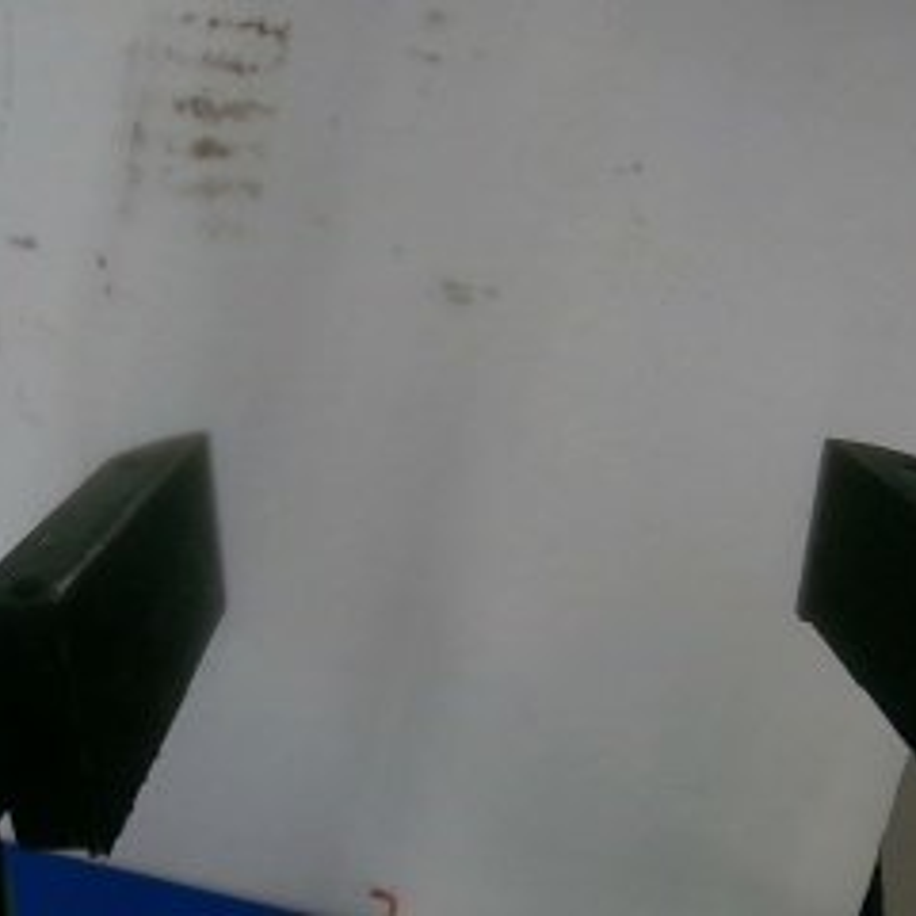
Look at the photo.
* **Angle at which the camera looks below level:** 84 deg
